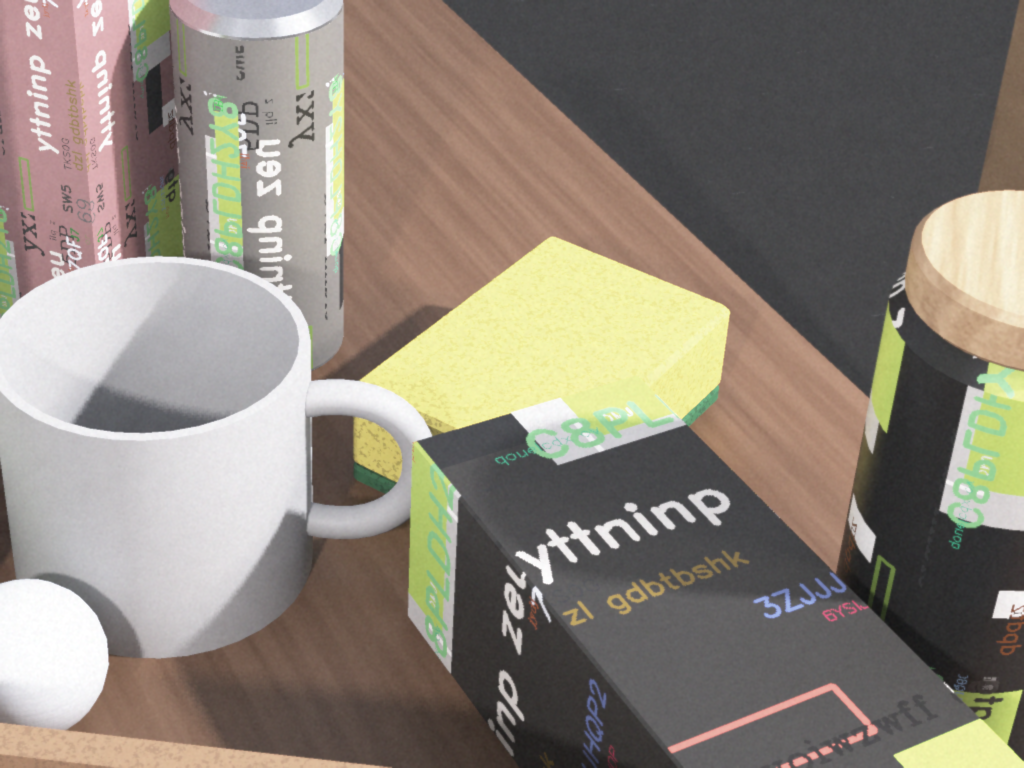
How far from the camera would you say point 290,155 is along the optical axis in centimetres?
61.8

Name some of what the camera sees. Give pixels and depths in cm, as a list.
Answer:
- can (265, 147): 61.3 cm
- ball (48, 655): 51.2 cm

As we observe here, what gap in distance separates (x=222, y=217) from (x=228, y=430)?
124 mm

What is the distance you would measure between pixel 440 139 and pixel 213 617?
305mm

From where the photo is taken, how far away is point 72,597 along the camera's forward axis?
52.8 cm

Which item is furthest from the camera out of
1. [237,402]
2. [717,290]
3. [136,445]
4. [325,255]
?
[717,290]

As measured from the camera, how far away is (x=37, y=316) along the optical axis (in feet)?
1.875

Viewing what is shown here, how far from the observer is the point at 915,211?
2.623 metres

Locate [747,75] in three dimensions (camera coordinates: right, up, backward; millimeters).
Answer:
(344, 451, -2912)

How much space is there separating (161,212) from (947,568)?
0.974 ft

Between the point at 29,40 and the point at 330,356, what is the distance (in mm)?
149

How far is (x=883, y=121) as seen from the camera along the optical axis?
2.819 metres

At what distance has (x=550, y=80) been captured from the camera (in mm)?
2870

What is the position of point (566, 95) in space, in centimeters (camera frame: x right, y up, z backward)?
(7.8, 41.0, -283.5)

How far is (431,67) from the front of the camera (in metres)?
0.861

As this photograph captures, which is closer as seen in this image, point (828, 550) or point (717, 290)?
point (828, 550)

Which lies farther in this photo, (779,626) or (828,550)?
(828,550)

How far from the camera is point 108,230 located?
24.89 inches
